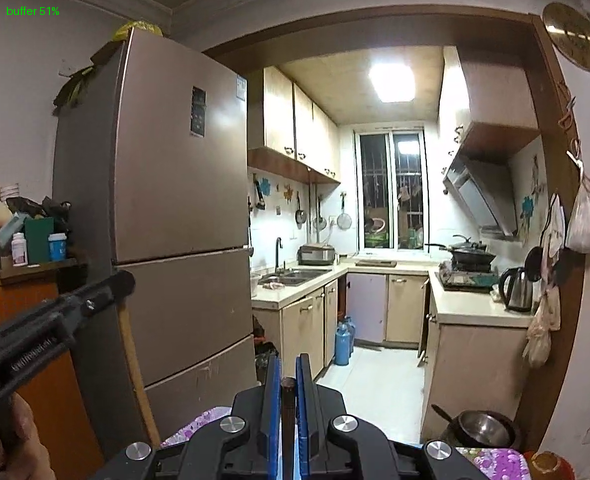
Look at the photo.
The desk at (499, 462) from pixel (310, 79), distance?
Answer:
247.4 centimetres
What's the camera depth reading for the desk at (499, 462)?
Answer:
38.6 centimetres
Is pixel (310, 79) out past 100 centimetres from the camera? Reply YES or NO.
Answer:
YES
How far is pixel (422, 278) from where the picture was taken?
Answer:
259.6 centimetres
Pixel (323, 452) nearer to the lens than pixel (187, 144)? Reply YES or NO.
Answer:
YES
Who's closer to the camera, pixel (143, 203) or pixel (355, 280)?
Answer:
pixel (143, 203)
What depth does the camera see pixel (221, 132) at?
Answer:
100.9 centimetres
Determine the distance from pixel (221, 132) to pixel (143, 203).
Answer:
41.4 centimetres
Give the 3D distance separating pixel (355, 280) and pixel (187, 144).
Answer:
229.2 centimetres
